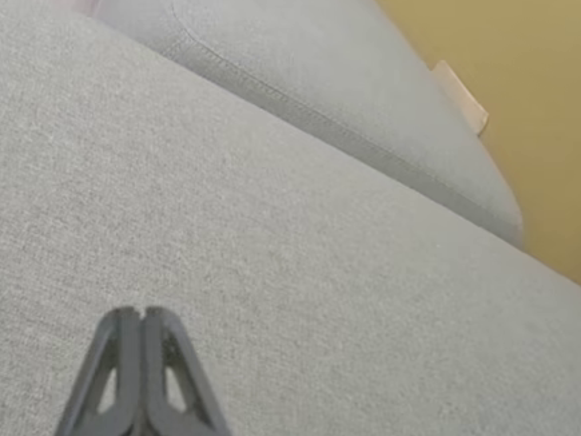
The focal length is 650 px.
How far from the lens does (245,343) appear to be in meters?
0.265

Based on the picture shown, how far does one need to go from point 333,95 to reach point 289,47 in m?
0.075

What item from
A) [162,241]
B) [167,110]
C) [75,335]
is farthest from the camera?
[167,110]

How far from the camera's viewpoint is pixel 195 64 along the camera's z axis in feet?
2.275

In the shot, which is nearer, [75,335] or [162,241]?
[75,335]

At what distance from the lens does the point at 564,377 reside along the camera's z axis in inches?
16.93

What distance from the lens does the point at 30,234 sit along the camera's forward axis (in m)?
0.231

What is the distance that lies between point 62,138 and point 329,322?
150 mm

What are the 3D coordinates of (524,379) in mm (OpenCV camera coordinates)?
(127, 91, 394)

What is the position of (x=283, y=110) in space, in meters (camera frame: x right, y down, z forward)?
(-0.010, -0.116, 0.734)

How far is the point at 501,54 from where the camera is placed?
1225mm

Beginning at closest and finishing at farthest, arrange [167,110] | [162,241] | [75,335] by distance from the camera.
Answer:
1. [75,335]
2. [162,241]
3. [167,110]

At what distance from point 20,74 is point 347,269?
0.198m

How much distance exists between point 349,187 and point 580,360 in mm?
188

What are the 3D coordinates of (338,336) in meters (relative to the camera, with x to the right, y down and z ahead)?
(0.021, 0.054, 0.307)

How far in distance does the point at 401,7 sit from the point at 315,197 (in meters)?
1.317

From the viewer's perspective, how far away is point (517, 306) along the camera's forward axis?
0.473 metres

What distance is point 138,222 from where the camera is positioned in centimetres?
27.6

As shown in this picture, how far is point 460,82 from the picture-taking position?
128.2 cm

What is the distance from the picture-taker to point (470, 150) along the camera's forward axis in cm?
94.7

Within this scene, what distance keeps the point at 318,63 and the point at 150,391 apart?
0.737 meters

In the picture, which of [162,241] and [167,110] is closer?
[162,241]
